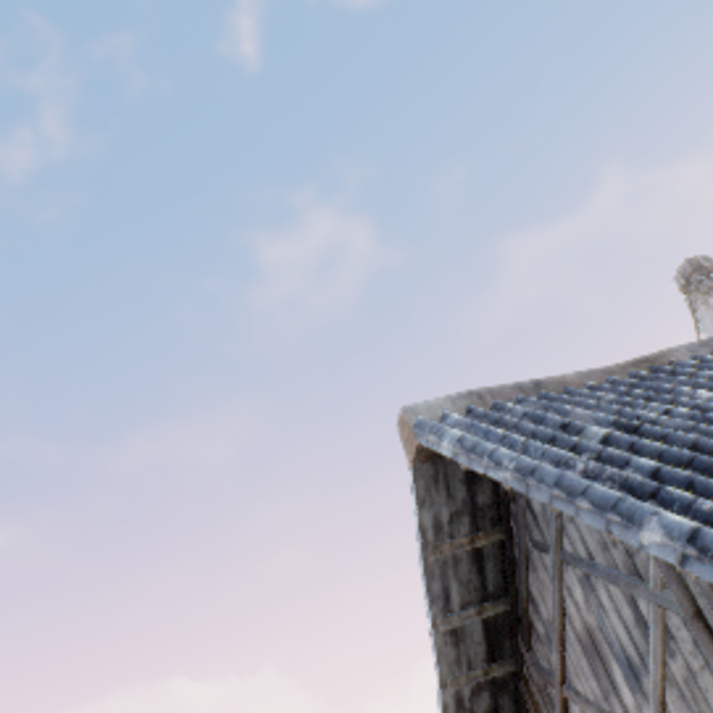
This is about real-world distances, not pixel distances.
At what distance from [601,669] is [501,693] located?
56.7 inches

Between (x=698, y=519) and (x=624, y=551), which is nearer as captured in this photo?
(x=698, y=519)

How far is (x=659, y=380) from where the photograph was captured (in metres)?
5.82

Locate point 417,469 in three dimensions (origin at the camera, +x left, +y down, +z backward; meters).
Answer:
(-0.44, 0.76, -5.90)

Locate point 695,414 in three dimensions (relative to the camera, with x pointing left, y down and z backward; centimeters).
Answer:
(-190, 31, -465)

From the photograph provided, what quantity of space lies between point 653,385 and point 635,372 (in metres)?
0.52

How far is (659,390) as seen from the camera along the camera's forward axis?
5520mm

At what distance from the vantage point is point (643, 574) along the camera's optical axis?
4.59m

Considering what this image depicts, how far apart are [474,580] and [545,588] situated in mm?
601

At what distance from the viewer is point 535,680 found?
6218mm

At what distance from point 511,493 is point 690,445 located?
6.76 ft

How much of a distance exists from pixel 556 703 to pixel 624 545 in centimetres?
178

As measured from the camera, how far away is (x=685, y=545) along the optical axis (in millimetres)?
3016

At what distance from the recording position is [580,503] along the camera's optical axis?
12.1 ft

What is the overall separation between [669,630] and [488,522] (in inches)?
72.7

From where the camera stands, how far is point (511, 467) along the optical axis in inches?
171

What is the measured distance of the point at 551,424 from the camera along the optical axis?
5055mm

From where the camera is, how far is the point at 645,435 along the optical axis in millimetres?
4451

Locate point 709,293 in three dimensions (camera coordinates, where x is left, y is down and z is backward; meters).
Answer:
(-4.92, -0.90, -11.43)
